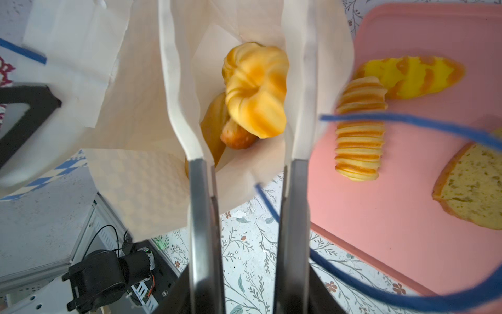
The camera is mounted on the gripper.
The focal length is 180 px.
How far sideways must you move the gripper to be aligned with the striped yellow pastry at (412, 76)?
Right 9.0 inches
Is the pink tray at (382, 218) inside 5 inches of the manipulator's finger tips? True or false?
False
What is the forward (approach-axis) distance from the jaw tips to the striped yellow pastry at (412, 76)?
7.8 inches
